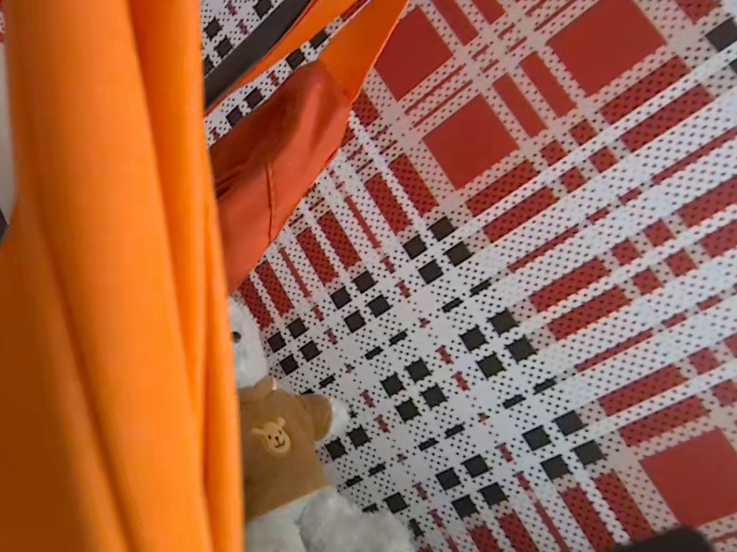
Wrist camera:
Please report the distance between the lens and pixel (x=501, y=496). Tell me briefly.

The z-distance from the camera to pixel (x=501, y=496) is 28 in.

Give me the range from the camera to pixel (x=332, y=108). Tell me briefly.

Pixel (x=332, y=108) is at a depth of 14 in.

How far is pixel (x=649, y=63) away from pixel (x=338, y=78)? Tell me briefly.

As the crow flies, pixel (x=649, y=63) to pixel (x=338, y=78) is 16 in.

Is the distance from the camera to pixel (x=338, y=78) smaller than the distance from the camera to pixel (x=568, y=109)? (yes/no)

yes

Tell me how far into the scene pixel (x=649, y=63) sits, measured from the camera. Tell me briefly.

From the viewpoint of this photo, pixel (x=649, y=63) is 26 in away.

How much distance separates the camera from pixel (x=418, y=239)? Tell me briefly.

The distance between the lens and pixel (x=418, y=239) is 29 in.

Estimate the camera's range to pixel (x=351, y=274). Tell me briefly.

The range from the camera to pixel (x=351, y=274) is 29 in.

